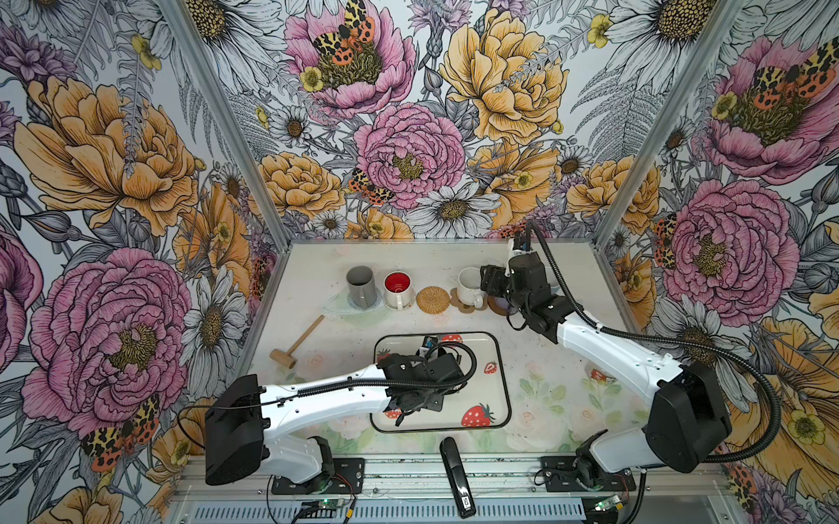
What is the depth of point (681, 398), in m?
0.423
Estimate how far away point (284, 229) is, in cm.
124.3
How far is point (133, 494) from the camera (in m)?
0.633
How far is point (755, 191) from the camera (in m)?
0.692
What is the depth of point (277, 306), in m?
1.057
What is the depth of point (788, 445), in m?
0.626
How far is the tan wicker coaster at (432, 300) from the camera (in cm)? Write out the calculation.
Actual span ≈ 10.9 cm
Opposite edges: (421, 289), (444, 311)
Span in the image = sqrt((444 - 421)^2 + (311 - 289)^2) = 32 px
Focal length ≈ 330 px
Distance from the camera = focal length * actual span / span in the image = 330 * 10.9 / 32 = 112.4 cm
